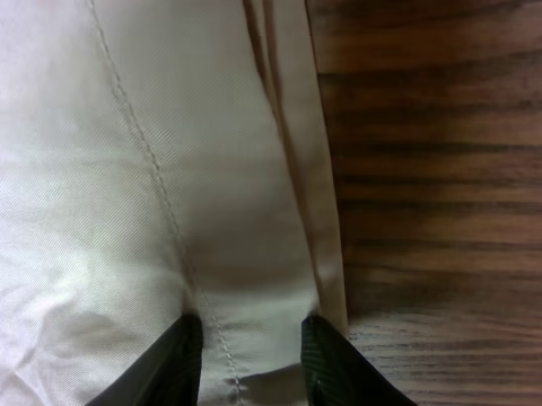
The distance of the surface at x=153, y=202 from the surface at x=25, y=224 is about 0.04 m.
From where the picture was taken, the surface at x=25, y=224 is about 0.09 m away.
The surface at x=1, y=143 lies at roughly 0.08 m from the camera.
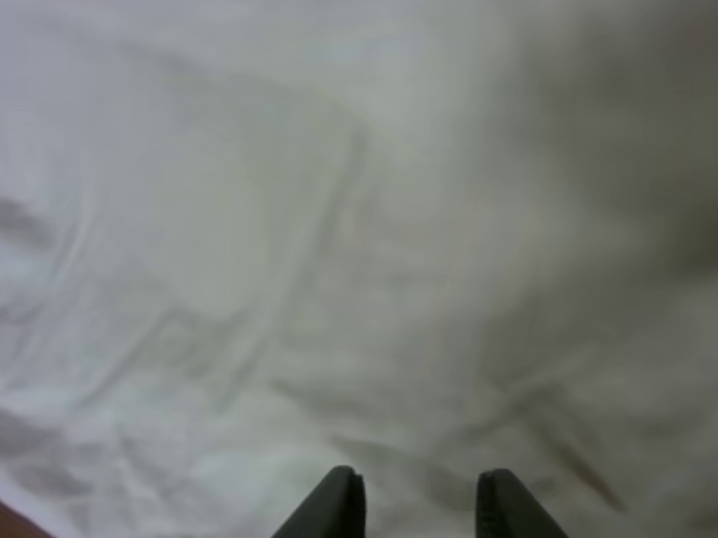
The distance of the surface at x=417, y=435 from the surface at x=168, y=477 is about 0.13 m.
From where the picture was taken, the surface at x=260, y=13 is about 0.17 m away.
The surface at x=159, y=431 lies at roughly 0.25 m from the camera.
